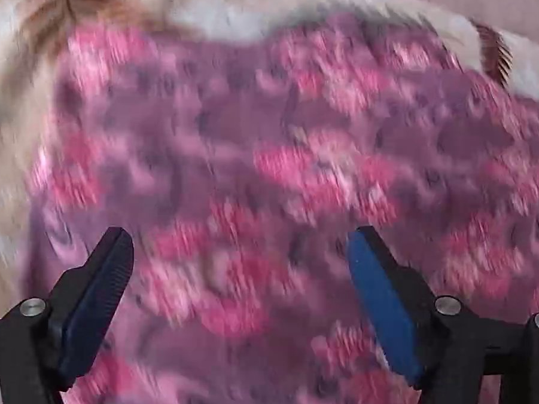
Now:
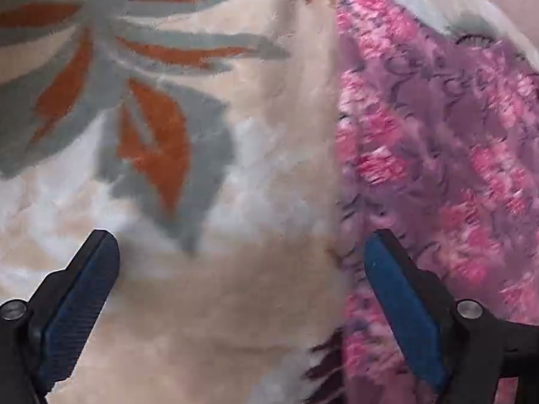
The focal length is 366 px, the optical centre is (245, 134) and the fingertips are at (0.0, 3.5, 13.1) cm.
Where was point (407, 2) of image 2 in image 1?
[198, 21]
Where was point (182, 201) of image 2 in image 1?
out of view
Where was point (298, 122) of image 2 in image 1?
[4, 167]
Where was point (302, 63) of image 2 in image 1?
[25, 117]
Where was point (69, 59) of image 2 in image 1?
out of view
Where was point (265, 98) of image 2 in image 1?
out of view
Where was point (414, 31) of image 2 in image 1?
[145, 50]
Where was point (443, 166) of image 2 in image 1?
[173, 178]
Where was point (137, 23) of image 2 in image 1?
out of view
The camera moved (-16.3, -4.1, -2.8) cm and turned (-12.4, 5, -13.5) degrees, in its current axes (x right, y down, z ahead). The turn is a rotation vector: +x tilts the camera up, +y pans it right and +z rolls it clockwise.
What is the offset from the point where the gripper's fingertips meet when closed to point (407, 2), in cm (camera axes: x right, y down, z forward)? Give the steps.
In image 1: (198, 21)
Lens distortion: too large to triangulate
Depth by eye ~ 26.4 cm
Right of the camera ~ 13.2 cm
Down from the camera ~ -10.8 cm
From the fingertips = (right, down, depth) - fingertips = (13.2, -10.8, 26.4) - (0.0, 3.5, 13.1) = (13.2, -14.3, 13.3) cm
Would closing now pinch that exact spot? no
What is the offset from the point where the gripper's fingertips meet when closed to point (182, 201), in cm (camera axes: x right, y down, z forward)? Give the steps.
In image 1: out of view, so can't triangulate
Depth by eye ~ 13.3 cm
Right of the camera = (x - centre x) * depth / focal length = (182 - 245) * 13.3 / 366 = -2.3 cm
Down from the camera = (y - centre y) * depth / focal length = (201 - 134) * 13.3 / 366 = 2.4 cm
From the fingertips = (right, down, depth) - fingertips = (-2.3, 2.4, 13.3) - (0.0, 3.5, 13.1) = (-2.3, -1.1, 0.2) cm
Would closing now pinch that exact spot? maybe
